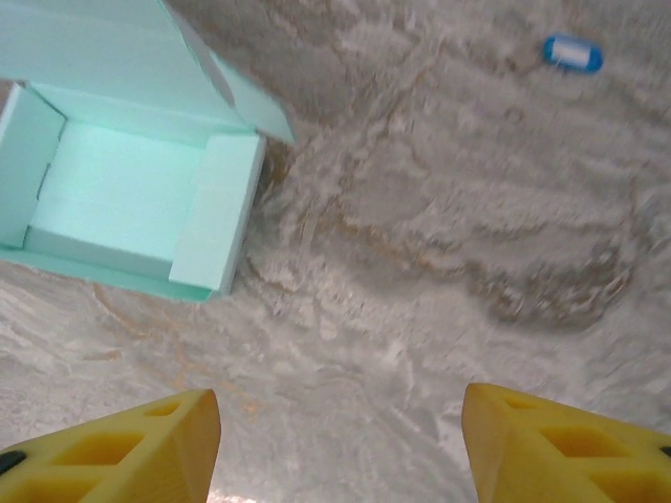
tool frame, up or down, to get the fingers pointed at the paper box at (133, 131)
Up.
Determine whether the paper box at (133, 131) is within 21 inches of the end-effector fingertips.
Yes.
